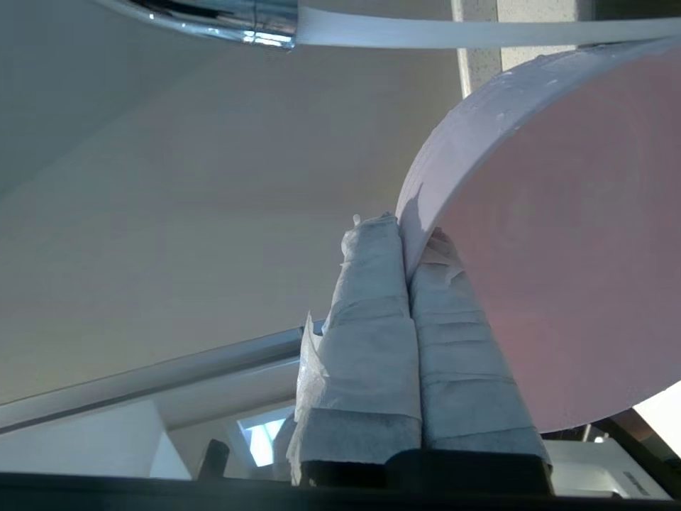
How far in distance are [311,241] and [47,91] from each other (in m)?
0.359

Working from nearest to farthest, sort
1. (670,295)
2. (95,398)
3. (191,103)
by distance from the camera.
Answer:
1. (670,295)
2. (191,103)
3. (95,398)

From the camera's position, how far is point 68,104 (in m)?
0.549

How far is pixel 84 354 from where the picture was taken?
2.209 feet

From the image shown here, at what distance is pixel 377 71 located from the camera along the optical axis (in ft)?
1.823

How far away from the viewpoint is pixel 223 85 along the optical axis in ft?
1.808

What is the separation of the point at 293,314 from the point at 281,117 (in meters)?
0.276

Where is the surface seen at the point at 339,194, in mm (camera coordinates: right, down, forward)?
(0, -81, 613)

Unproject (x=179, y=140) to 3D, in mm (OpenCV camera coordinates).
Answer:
(-198, -143, 574)

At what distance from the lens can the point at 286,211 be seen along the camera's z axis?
2.021ft

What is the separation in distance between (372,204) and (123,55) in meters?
0.345

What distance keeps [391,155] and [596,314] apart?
1.411 feet

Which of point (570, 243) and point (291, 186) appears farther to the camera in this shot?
point (291, 186)

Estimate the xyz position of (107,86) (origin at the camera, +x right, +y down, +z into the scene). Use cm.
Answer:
(-27.3, -19.8, 54.3)

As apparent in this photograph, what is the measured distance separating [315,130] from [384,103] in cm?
9.3

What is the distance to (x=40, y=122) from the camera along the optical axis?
555 millimetres

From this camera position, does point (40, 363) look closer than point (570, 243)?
No

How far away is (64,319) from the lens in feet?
2.130

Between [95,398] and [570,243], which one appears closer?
[570,243]

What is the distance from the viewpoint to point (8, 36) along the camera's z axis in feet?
1.695

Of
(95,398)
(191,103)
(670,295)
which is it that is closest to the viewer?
(670,295)

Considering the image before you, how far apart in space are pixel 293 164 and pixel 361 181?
0.092 metres

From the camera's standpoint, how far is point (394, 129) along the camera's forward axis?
58.6cm
